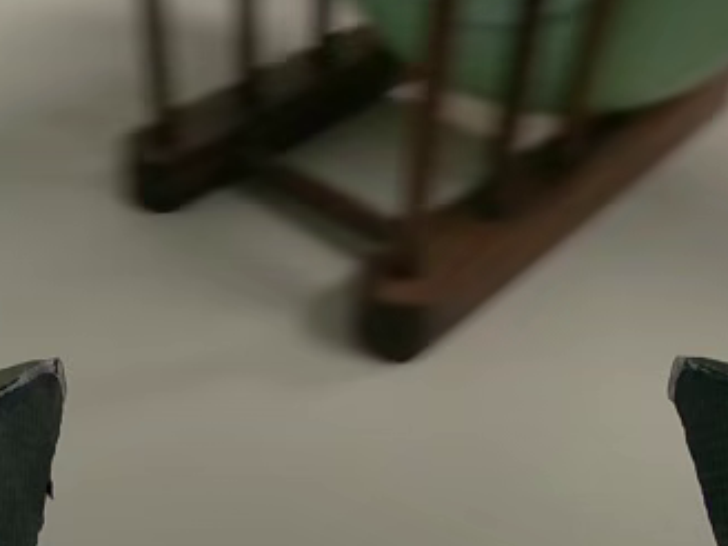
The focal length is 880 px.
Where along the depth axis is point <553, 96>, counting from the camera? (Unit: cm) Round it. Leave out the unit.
27
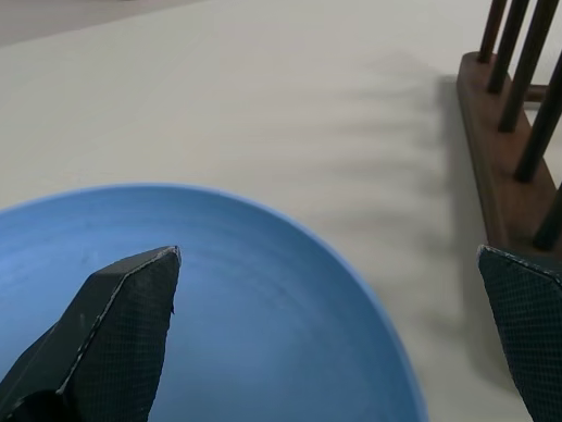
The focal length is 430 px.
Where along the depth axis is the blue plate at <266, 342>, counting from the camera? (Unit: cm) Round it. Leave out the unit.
14
